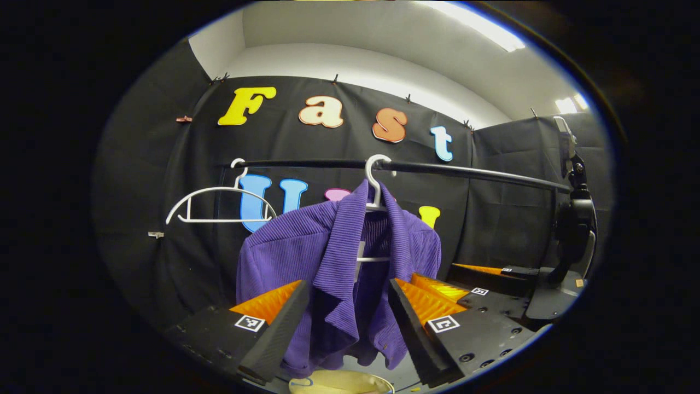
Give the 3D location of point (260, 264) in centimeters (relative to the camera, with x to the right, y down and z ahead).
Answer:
(-11.4, 9.4, 19.2)

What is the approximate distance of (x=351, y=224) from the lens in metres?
0.228

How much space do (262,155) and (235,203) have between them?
0.284 metres

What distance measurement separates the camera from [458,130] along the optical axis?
3.093ft

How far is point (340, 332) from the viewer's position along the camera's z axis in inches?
7.97

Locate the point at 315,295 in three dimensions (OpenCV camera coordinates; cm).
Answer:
(-4.7, 15.6, 21.6)

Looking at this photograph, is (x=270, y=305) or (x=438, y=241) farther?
(x=438, y=241)

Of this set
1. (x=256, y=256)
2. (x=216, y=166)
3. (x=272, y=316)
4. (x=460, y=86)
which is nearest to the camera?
(x=272, y=316)

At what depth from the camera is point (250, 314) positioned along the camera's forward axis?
7.5cm

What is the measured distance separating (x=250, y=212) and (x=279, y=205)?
0.476 feet

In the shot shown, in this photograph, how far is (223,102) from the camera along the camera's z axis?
0.659 metres

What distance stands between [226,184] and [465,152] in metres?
1.393

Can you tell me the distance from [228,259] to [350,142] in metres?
0.876

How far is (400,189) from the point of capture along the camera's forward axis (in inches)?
33.09

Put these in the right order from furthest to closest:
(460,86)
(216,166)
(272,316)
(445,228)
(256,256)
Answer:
(460,86) > (445,228) > (216,166) > (256,256) > (272,316)

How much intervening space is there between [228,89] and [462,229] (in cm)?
173.6

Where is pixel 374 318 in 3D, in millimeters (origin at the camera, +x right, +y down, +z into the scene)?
(44, 226, 230)

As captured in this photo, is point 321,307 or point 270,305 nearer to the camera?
point 270,305

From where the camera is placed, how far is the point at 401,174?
0.848 m

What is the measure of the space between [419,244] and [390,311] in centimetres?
14.4

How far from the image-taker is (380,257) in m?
0.274

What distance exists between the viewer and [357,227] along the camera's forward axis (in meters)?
0.228

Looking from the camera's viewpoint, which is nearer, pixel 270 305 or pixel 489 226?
pixel 270 305
